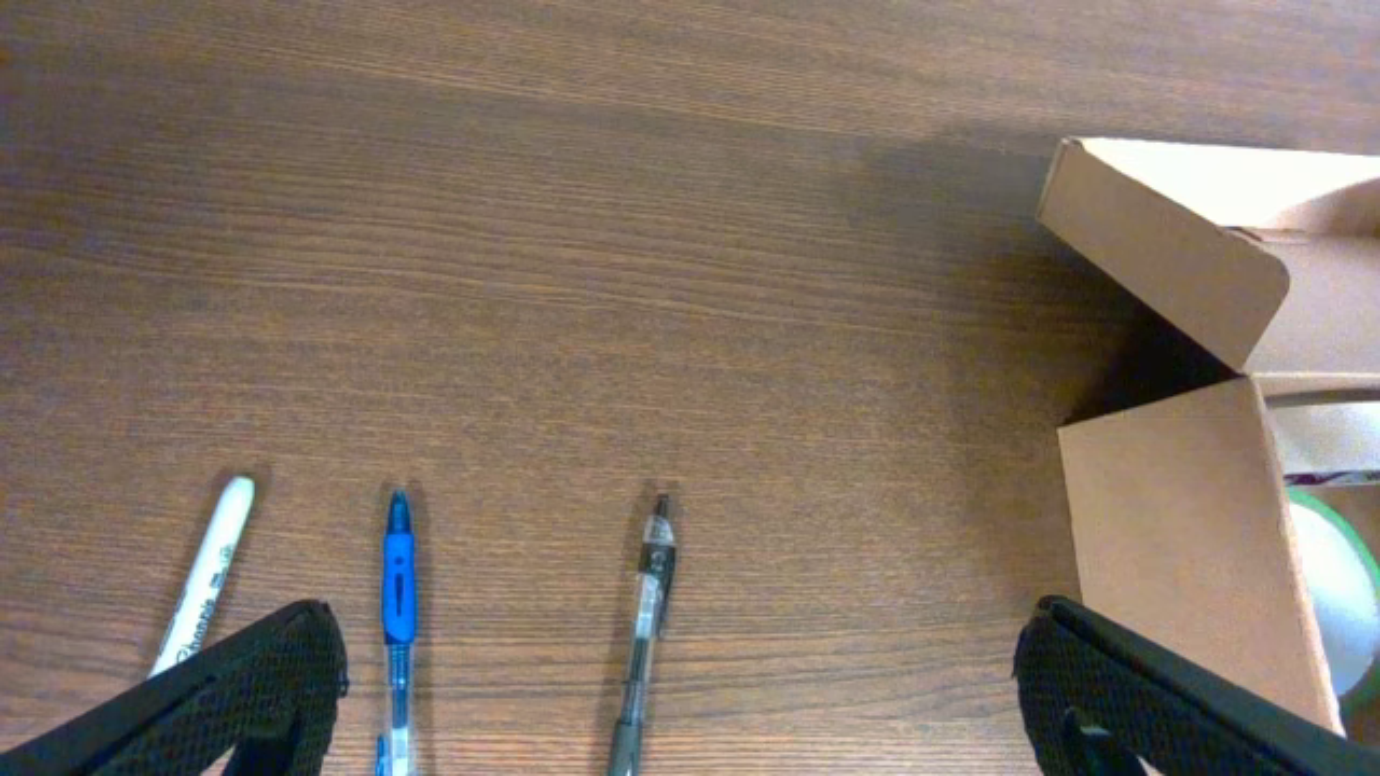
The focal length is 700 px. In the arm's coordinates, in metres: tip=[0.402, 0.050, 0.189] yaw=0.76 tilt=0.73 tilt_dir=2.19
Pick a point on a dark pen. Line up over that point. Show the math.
Dark pen: pixel (658, 537)
Going straight down, the gripper lands at: (627, 596)
Error right in the picture ≈ 0.011 m
Error up in the picture ≈ 0.024 m
Picture right, in the arm's axes = (cos(yaw), sin(yaw)) = (cos(0.76), sin(0.76)) = (0.725, 0.689)
Picture up, in the arm's axes = (-sin(yaw), cos(yaw)) = (-0.689, 0.725)
Move = error right × picture right + error up × picture up = 0.011 × (0.725, 0.689) + 0.024 × (-0.689, 0.725) = (-0.009, 0.025) m
New position = tip + move = (0.402, 0.050) + (-0.009, 0.025) = (0.393, 0.075) m
Distance to move = √((-0.009)² + 0.025²) = 0.027 m
Lined up before the move (within 0.02 m)? 0.027 ≥ 0.02, so no
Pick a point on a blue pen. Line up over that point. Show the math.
Blue pen: pixel (399, 546)
Going straight down, the gripper lands at: (627, 596)
Error right in the picture ≈ -0.088 m
Error up in the picture ≈ 0.018 m
Picture right, in the arm's axes = (cos(yaw), sin(yaw)) = (cos(0.76), sin(0.76)) = (0.725, 0.689)
Picture up, in the arm's axes = (-sin(yaw), cos(yaw)) = (-0.689, 0.725)
Move = error right × picture right + error up × picture up = -0.088 × (0.725, 0.689) + 0.018 × (-0.689, 0.725) = (-0.076, -0.048) m
New position = tip + move = (0.402, 0.050) + (-0.076, -0.048) = (0.326, 0.002) m
Distance to move = √((-0.076)² + (-0.048)²) = 0.090 m
Lined up before the move (within 0.02 m)? 0.090 ≥ 0.02, so no
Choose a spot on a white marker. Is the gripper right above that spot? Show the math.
White marker: pixel (188, 626)
Going straight down, the gripper lands at: (627, 596)
Error right in the picture ≈ -0.158 m
Error up in the picture ≈ -0.013 m
Picture right, in the arm's axes = (cos(yaw), sin(yaw)) = (cos(0.76), sin(0.76)) = (0.725, 0.689)
Picture up, in the arm's axes = (-sin(yaw), cos(yaw)) = (-0.689, 0.725)
Move = error right × picture right + error up × picture up = -0.158 × (0.725, 0.689) + (-0.013) × (-0.689, 0.725) = (-0.106, -0.118) m
New position = tip + move = (0.402, 0.050) + (-0.106, -0.118) = (0.296, -0.068) m
Distance to move = √((-0.106)² + (-0.118)²) = 0.159 m
Lined up (within 0.02 m)? 0.159 ≥ 0.02, so no
